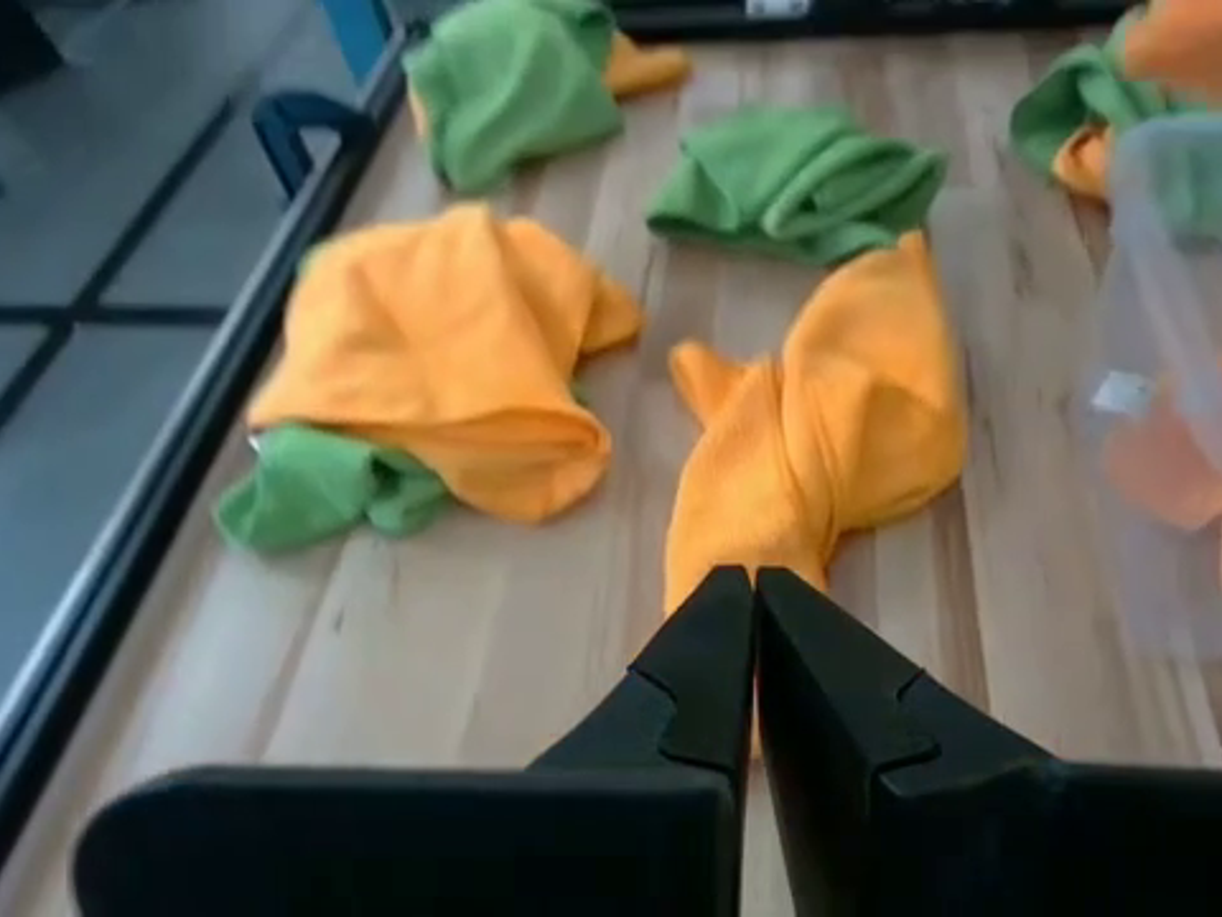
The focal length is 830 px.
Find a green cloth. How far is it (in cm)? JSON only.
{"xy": [798, 189], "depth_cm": 49.0}
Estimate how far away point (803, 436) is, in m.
0.39
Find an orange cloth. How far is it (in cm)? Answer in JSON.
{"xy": [454, 309], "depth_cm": 45.2}
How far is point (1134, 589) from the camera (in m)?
0.37
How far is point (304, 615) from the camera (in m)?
0.40
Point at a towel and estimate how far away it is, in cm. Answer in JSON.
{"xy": [826, 454], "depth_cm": 38.0}
